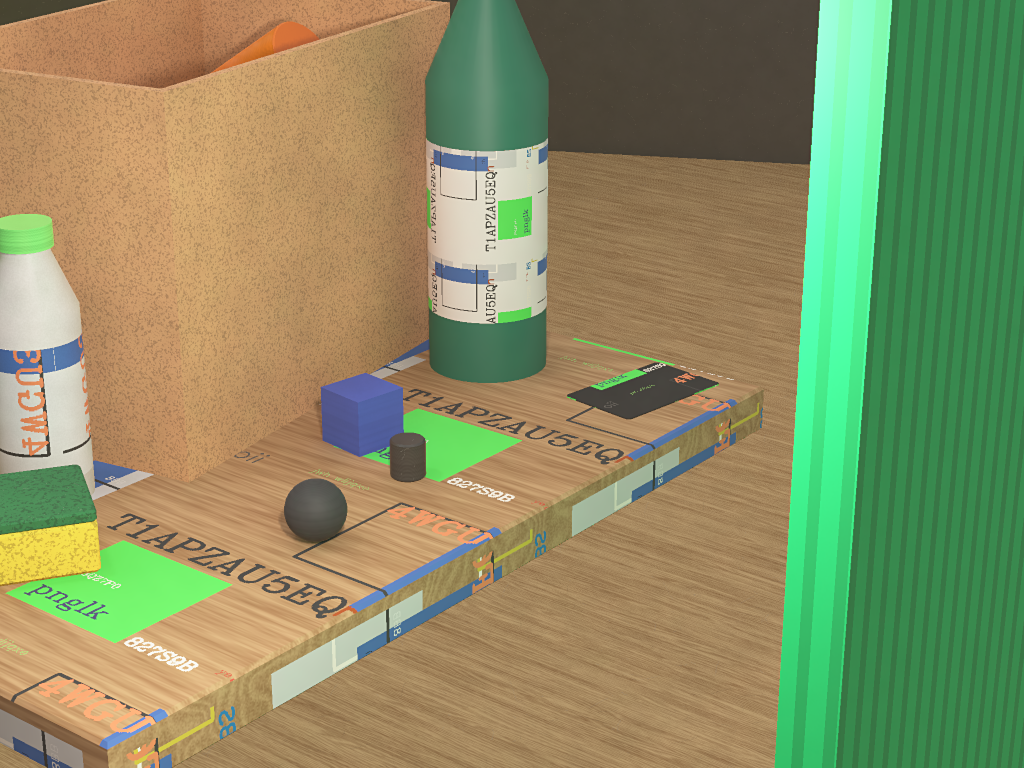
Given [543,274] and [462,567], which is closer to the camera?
[462,567]

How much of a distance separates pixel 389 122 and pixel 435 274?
9.9cm

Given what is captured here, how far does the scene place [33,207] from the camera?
104.3cm

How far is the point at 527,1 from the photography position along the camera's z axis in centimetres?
448.0

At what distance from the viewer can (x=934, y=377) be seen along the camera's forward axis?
541 mm

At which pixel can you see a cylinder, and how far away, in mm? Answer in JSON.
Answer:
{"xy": [407, 457], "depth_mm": 1048}

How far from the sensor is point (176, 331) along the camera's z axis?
102.3 centimetres

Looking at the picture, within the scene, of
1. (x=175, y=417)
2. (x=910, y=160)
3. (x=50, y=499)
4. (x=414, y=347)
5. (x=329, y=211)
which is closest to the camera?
(x=910, y=160)

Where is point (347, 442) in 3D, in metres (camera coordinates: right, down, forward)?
(-0.095, 0.034, 1.093)

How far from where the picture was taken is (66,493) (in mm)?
958

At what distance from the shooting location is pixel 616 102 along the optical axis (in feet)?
14.835

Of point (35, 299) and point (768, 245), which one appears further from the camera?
point (768, 245)

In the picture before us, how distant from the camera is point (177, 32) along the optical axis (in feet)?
4.231

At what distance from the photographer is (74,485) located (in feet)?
3.174

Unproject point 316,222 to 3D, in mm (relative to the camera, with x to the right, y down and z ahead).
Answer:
(-116, -96, 1125)

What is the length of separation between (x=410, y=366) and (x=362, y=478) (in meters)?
0.178

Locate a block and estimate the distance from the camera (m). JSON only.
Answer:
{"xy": [361, 413], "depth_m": 1.080}

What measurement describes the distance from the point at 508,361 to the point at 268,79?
0.813ft

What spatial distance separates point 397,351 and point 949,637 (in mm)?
685
